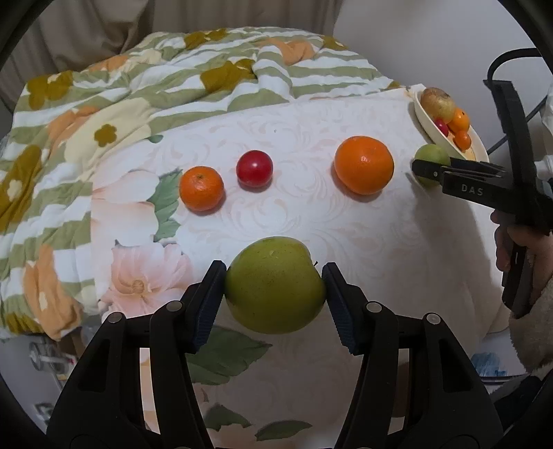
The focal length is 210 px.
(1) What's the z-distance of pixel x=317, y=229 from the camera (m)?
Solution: About 0.175 m
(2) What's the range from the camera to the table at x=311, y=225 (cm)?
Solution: About 17.6 cm
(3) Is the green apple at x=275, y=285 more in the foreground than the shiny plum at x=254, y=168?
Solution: Yes
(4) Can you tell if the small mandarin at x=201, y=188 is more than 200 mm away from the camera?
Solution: No
